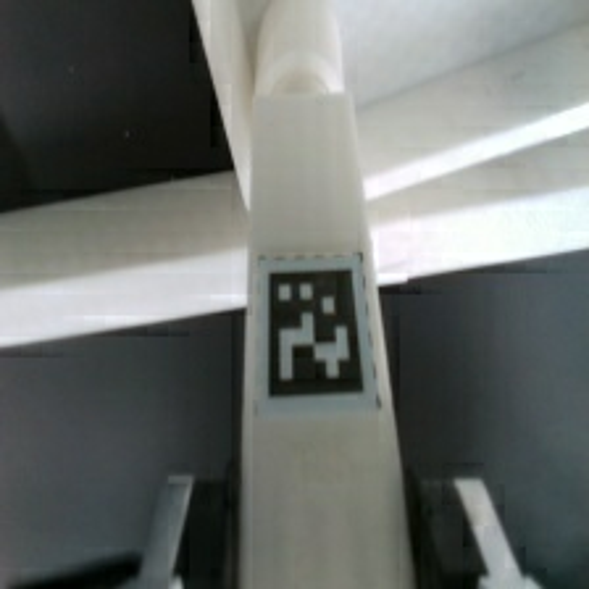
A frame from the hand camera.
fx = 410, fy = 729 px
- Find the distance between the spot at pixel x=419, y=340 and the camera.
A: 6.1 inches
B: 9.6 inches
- B
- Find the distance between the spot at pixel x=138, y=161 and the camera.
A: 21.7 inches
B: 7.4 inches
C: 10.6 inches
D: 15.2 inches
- B
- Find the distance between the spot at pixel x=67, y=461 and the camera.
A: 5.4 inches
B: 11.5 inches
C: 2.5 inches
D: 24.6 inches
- B
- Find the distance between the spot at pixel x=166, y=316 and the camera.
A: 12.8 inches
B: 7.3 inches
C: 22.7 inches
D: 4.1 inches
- B
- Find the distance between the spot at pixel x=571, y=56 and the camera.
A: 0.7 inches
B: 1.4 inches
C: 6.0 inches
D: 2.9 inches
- C
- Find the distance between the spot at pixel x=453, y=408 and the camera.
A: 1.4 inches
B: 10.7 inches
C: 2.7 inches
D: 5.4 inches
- B
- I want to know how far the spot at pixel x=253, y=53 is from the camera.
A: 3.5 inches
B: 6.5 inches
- B
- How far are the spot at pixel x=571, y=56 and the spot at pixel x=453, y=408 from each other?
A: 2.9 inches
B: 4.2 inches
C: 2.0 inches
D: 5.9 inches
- D
